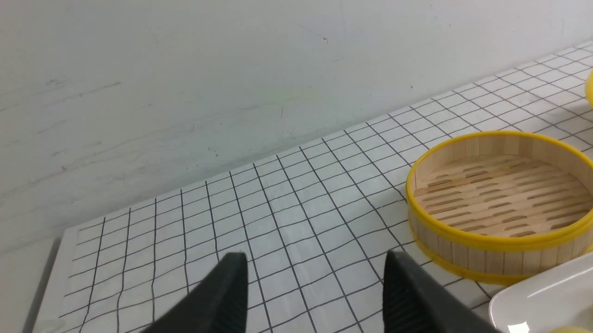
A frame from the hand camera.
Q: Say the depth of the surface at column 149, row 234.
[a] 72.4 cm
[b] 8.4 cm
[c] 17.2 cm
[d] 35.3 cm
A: a
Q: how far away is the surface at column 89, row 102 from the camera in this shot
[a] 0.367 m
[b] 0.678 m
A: b
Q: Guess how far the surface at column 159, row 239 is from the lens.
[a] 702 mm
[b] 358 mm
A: a
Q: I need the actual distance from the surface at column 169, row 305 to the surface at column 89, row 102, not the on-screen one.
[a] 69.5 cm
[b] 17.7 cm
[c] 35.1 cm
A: c
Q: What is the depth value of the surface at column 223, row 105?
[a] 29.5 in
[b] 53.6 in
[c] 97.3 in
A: a
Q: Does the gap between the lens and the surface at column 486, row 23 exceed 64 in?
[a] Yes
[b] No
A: b
